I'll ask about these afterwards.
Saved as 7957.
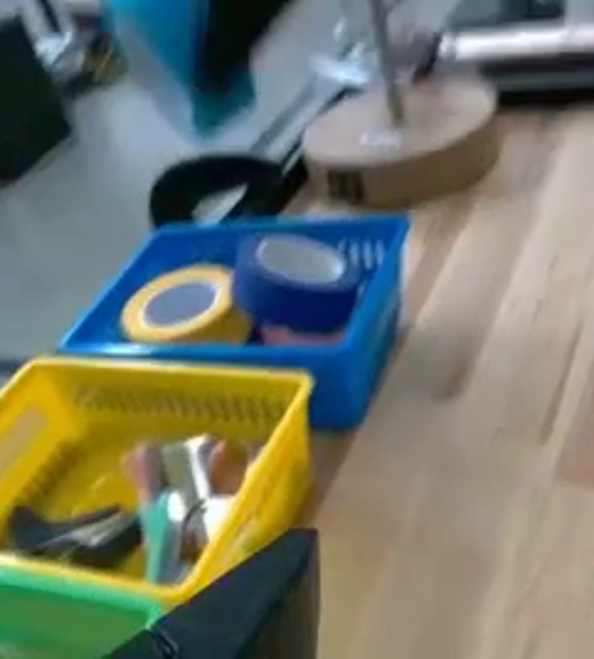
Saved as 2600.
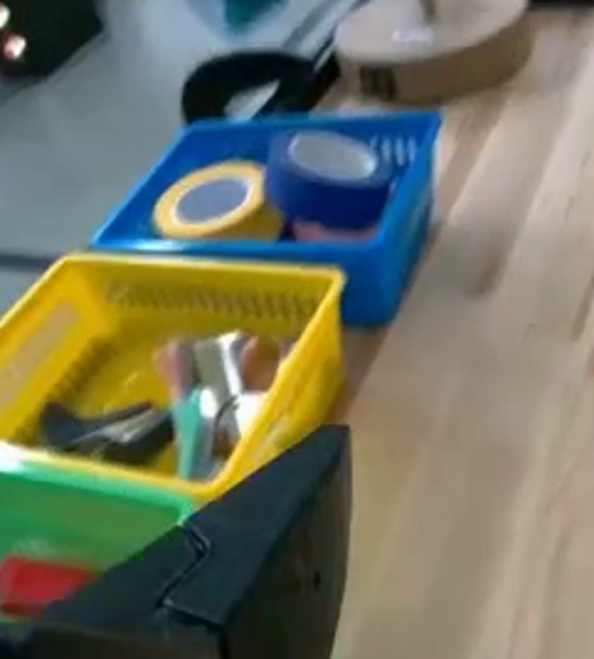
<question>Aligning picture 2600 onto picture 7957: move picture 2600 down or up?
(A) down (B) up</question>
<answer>A</answer>
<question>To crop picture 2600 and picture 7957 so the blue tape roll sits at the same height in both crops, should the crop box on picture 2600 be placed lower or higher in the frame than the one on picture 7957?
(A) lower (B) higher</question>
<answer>B</answer>
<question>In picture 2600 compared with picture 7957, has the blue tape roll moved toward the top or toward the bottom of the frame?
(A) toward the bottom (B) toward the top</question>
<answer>B</answer>
